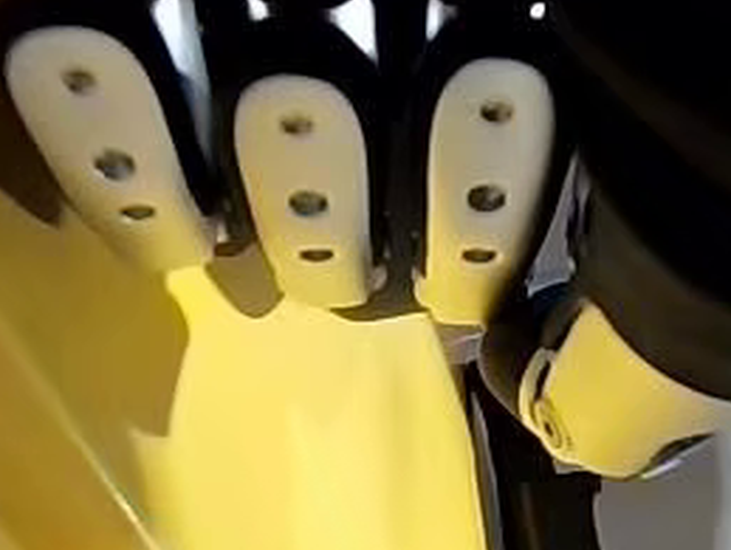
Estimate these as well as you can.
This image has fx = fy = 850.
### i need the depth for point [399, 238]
10.7 cm

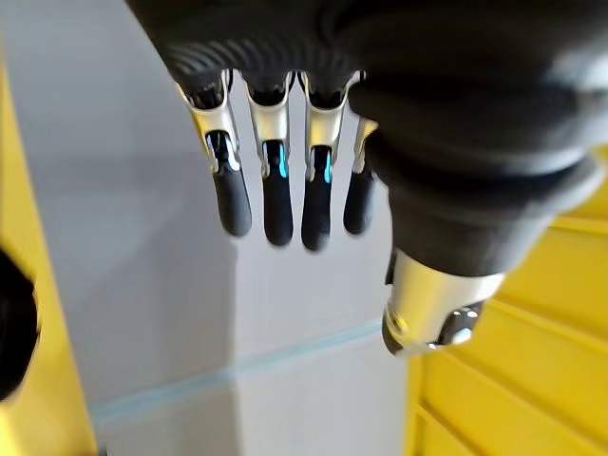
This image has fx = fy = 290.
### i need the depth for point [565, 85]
4.5 cm

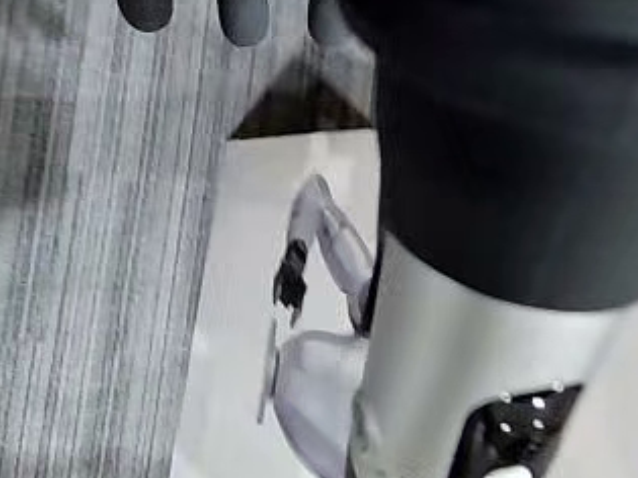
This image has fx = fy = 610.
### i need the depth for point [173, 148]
65.4 cm

